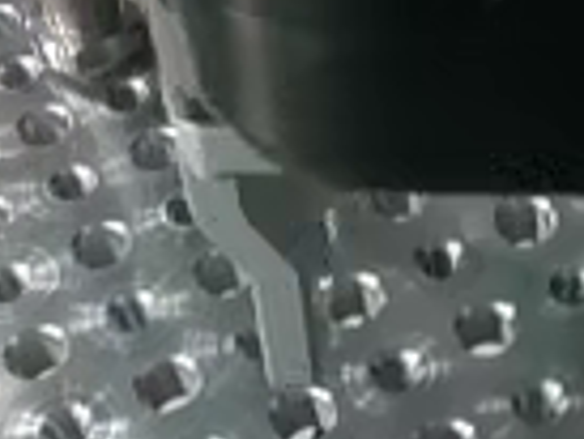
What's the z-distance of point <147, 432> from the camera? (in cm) 17.7 cm
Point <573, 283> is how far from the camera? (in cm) 18.1 cm
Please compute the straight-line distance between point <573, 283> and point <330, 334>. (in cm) 3.5 cm
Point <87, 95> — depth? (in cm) 22.1 cm
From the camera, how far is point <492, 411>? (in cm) 16.9 cm
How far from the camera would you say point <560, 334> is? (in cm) 17.5 cm
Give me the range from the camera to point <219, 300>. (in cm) 18.9 cm
